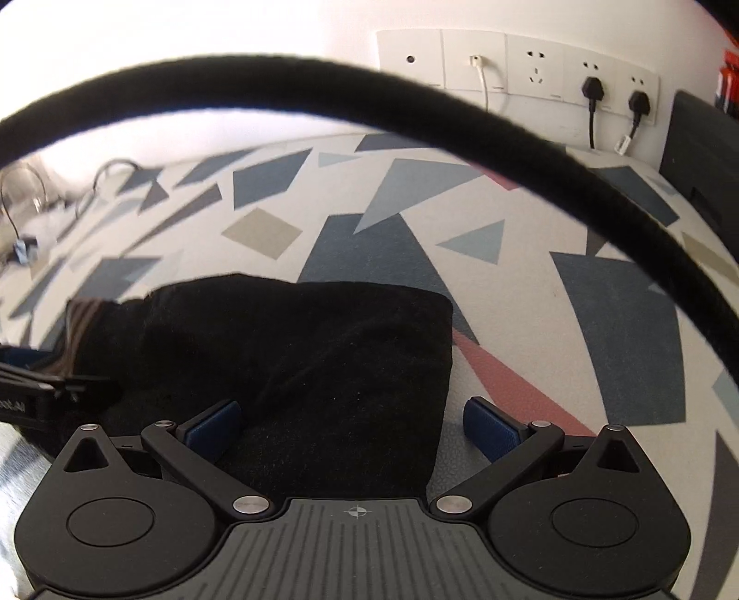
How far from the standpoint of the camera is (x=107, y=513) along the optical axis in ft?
0.13

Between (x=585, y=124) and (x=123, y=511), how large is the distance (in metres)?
0.66

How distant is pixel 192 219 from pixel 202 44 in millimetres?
325

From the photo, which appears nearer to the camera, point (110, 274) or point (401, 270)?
point (401, 270)

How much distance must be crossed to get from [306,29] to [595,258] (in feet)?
1.57

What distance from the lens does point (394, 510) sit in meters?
0.05

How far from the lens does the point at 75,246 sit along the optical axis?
0.40 meters

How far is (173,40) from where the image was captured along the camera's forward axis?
1.216 feet

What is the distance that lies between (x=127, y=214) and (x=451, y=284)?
472 mm

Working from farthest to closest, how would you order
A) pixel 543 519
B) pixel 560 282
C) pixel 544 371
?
pixel 560 282
pixel 544 371
pixel 543 519

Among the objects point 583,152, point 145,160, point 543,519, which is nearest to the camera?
point 543,519

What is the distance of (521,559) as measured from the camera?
3.4 centimetres

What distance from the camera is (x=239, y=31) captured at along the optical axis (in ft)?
1.21

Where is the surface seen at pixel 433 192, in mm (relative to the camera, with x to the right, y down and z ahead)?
(83, -113, 322)

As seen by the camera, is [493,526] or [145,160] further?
[145,160]

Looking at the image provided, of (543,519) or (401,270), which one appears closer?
(543,519)

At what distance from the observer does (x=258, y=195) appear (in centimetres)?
36.8

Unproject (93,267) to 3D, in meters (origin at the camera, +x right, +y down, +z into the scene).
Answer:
(-0.323, -0.046, 0.331)

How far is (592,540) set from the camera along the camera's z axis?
33 millimetres

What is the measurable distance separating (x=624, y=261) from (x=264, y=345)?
0.29m

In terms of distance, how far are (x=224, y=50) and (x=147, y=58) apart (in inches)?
6.35

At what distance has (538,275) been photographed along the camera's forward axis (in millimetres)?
225

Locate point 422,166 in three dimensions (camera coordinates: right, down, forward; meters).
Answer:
(0.084, -0.162, 0.368)
